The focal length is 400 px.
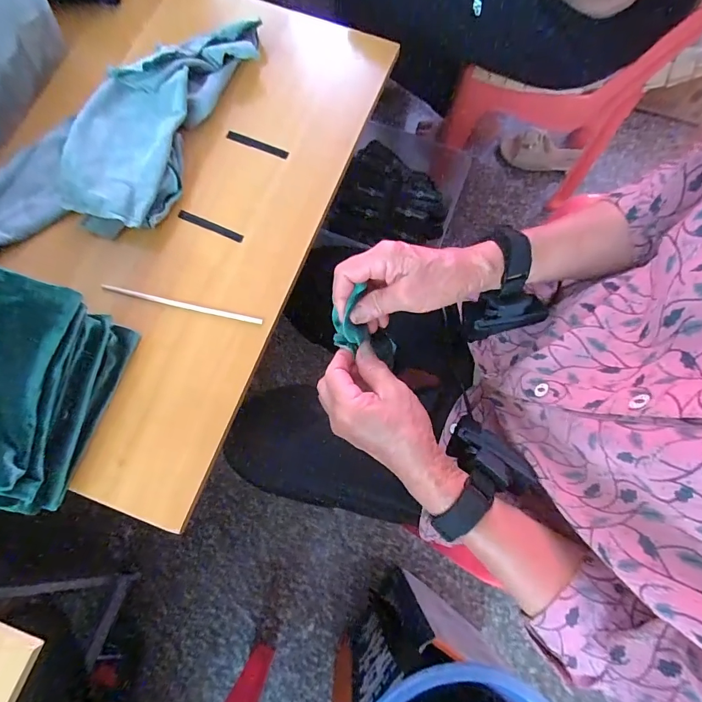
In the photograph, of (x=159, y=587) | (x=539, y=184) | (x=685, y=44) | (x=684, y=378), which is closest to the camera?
(x=684, y=378)

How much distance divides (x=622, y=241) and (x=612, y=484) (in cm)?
21.5

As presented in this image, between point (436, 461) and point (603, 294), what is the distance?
0.20m

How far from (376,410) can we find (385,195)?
2.051 ft

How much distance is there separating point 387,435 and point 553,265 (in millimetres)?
218

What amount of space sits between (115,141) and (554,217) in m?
0.95

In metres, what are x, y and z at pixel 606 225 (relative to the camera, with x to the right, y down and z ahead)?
(0.226, -0.111, 0.356)

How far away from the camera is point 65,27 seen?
1.826ft

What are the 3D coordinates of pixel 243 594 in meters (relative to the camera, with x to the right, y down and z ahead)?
(-0.212, 0.480, 0.793)

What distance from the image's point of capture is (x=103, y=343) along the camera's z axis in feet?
1.19

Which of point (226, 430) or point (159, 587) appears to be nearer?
point (226, 430)

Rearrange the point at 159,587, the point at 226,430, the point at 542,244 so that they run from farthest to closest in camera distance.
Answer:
the point at 159,587
the point at 226,430
the point at 542,244

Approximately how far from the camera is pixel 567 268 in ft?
1.22

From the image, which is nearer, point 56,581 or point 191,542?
point 56,581

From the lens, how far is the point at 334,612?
30.67 inches

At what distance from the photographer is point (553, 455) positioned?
1.082 ft

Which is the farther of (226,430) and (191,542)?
(191,542)

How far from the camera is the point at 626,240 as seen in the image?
14.03 inches

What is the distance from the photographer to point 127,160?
0.41 metres

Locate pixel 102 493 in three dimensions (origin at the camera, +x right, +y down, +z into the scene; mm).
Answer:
(-226, 130, 365)

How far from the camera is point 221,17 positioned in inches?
21.50

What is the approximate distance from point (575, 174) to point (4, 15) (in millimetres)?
1008

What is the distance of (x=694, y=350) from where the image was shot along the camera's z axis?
0.24m
